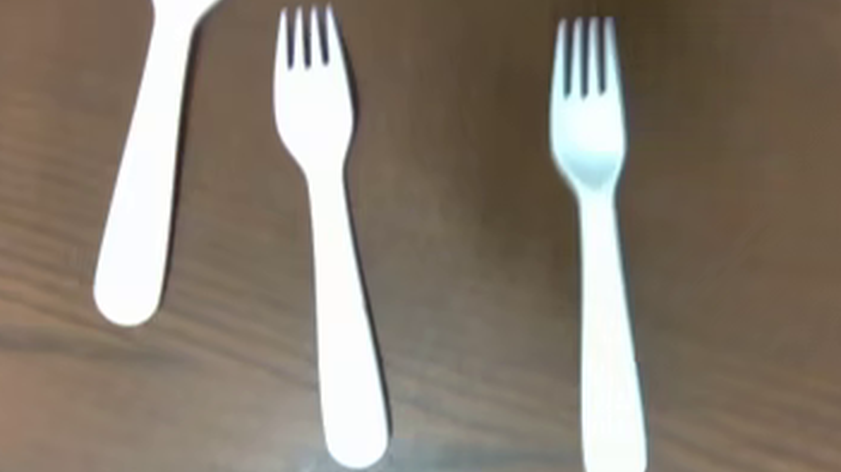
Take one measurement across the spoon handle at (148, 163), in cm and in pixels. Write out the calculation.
Real span ≈ 10.6 cm
Edge pixels: (122, 325), (172, 20)
Span in the image = √((172 − 122)² + (325 − 20)²) = 309 px
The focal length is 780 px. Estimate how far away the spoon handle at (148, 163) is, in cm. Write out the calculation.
Distance from the camera = focal length × real span / span in the image = 780 × 10.6 / 309 = 26.8 cm
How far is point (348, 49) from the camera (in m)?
0.269
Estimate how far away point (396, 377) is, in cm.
27.7
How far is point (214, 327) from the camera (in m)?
0.273
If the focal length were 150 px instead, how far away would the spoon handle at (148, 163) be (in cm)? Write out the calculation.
Distance from the camera = focal length × real span / span in the image = 150 × 10.6 / 309 = 5.1 cm
